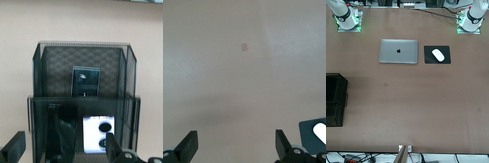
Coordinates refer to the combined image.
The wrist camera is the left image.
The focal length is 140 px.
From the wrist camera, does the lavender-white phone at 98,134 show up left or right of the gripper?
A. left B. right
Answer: B
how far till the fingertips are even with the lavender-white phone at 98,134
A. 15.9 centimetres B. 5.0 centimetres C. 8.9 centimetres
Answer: A
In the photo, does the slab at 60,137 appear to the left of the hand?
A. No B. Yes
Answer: B
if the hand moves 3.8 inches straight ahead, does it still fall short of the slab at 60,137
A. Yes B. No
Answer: A
